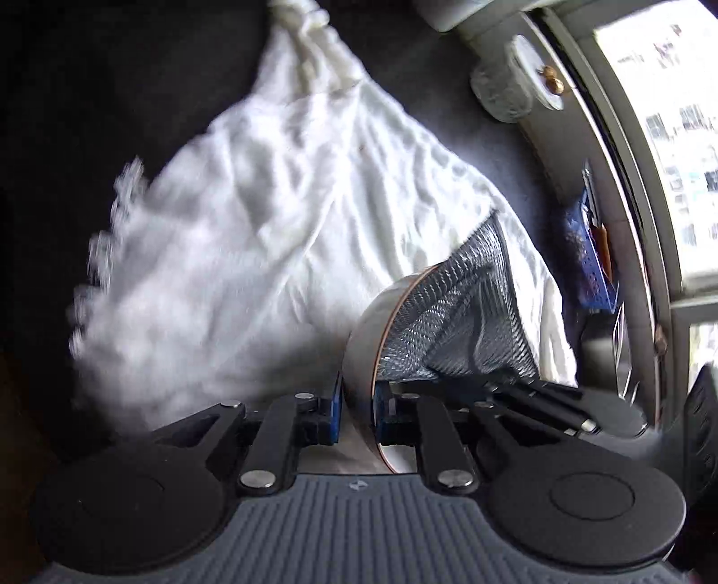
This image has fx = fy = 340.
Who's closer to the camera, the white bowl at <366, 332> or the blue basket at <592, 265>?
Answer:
Looks like the white bowl.
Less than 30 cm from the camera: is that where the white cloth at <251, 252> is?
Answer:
yes
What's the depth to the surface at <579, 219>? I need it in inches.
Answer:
13.2 in.
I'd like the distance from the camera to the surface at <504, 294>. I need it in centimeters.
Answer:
Looks like 16.5 cm.
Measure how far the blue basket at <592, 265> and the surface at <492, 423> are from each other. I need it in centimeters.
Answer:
Looks like 38.9 cm.
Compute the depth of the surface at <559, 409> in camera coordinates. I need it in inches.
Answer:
Maybe 6.0 in.
